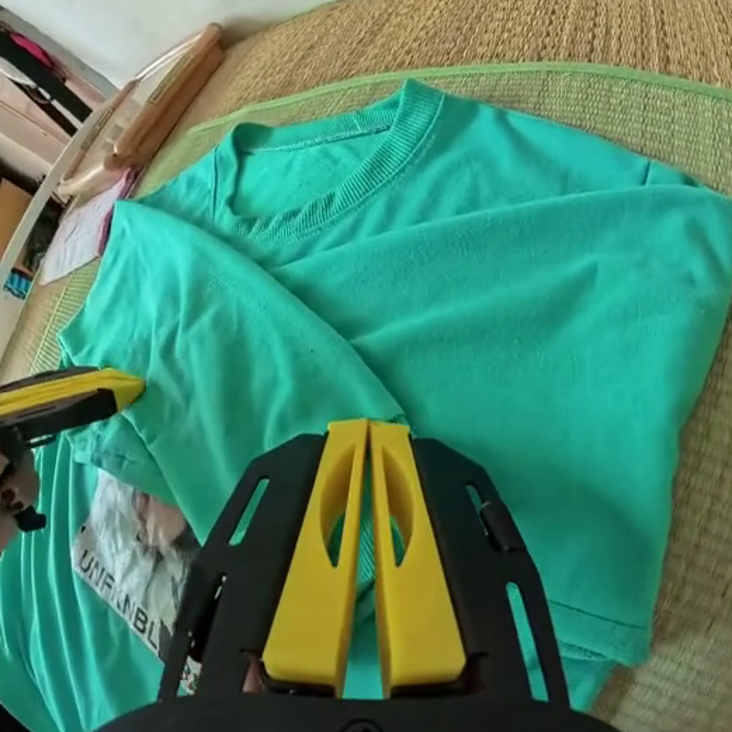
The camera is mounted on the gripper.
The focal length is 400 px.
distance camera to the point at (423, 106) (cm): 26.9
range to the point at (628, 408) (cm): 14.6
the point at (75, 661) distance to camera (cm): 24.1
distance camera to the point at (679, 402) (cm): 13.8
